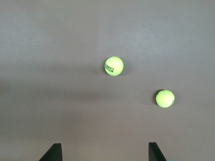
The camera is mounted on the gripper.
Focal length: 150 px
How wide does the plain ball at column 165, row 98 measure?
Side to side, the width of the plain ball at column 165, row 98 is about 7.0 cm.

I'd like the distance from the camera to the printed ball at column 114, row 66.
From the lens, the printed ball at column 114, row 66 is about 51.1 cm away.

Estimate how far the plain ball at column 165, row 98 lies from the printed ball at column 114, row 66 in the physical scene.
Taking depth into account, the printed ball at column 114, row 66 and the plain ball at column 165, row 98 are 22.0 cm apart.

